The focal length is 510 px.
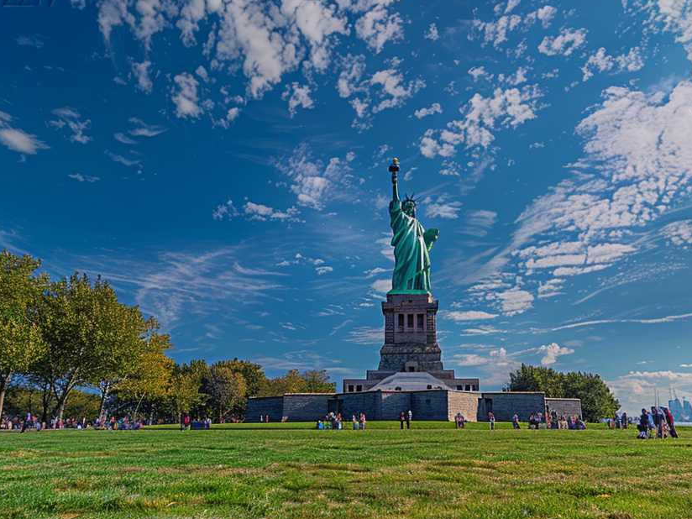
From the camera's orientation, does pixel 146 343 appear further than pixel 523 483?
Yes

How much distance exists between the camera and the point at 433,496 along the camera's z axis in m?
7.03

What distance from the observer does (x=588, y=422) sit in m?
70.1

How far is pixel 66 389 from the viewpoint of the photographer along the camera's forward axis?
50.4m

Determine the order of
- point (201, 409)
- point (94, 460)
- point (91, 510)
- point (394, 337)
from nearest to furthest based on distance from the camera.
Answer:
1. point (91, 510)
2. point (94, 460)
3. point (394, 337)
4. point (201, 409)

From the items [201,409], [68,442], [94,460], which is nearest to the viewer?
[94,460]

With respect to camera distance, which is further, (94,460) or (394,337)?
(394,337)

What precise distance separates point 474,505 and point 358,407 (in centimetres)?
4255

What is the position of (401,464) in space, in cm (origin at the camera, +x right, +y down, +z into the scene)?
(124, 445, 1095)

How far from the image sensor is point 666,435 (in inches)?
933

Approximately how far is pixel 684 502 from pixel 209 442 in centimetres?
1721

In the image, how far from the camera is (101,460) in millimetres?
12526

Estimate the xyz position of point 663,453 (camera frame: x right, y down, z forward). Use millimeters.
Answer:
(8535, 5224, 12816)

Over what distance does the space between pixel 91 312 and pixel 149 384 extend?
10618mm

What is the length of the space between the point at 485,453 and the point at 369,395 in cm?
3410

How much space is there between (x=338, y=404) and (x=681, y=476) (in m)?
43.5

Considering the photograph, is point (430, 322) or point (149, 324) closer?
point (149, 324)

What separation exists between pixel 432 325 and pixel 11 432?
43928 mm

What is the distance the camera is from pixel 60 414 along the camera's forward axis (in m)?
51.8

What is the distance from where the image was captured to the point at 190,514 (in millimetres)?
6073

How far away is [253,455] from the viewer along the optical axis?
527 inches

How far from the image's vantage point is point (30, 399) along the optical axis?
7520 centimetres

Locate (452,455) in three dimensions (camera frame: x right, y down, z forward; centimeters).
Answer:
(276, 500, 1276)
